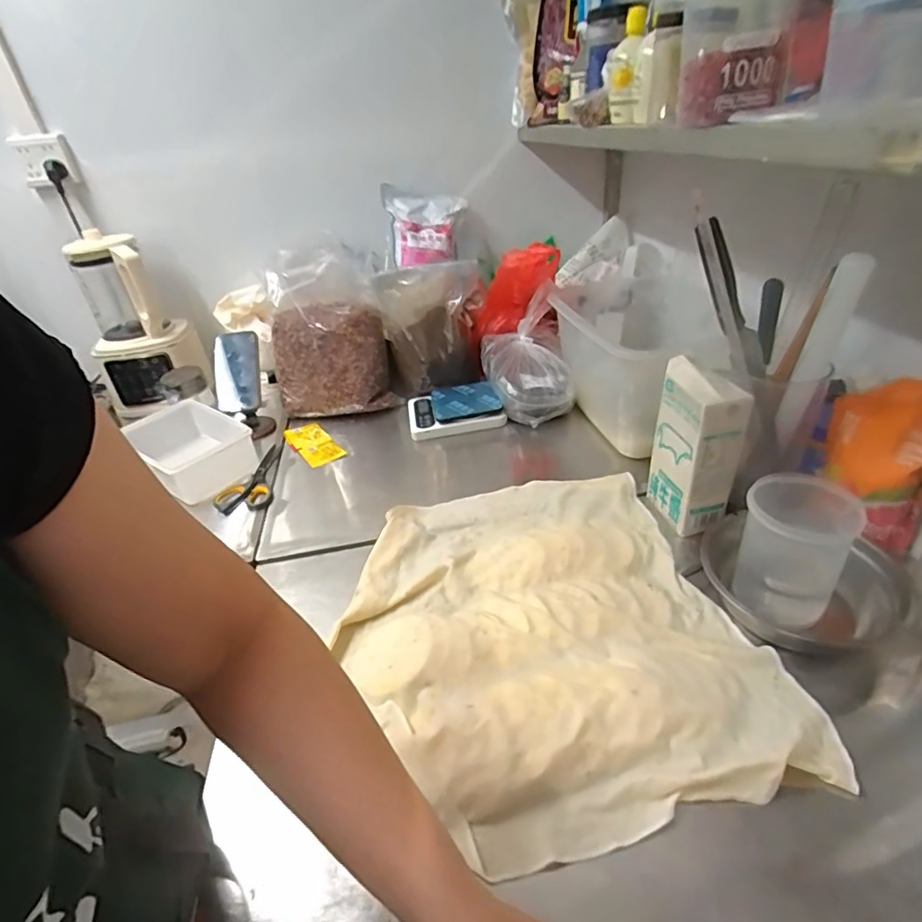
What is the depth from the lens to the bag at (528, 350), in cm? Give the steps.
Opposite edges: (537, 289), (562, 415)
True span parallel to the image plane ≈ 23.6 cm
Apparent span = sqrt((562 - 537)^2 + (415 - 289)^2) = 128 px
Focal length ≈ 520 px
Depth = focal length * true span / apparent span = 520 * 23.6 / 128 = 95.9 cm
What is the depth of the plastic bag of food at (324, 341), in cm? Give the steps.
Opposite edges: (305, 248), (342, 415)
True span parallel to the image plane ≈ 33.5 cm
Apparent span = sqrt((342 - 305)^2 + (415 - 248)^2) = 171 px
Depth = focal length * true span / apparent span = 520 * 33.5 / 171 = 101.9 cm
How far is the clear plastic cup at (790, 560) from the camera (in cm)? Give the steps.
Opposite edges: (821, 478), (758, 618)
True span parallel to the image plane ≈ 16.0 cm
Apparent span = sqrt((821 - 758)^2 + (618 - 478)^2) = 154 px
Depth = focal length * true span / apparent span = 520 * 16.0 / 154 = 54.0 cm
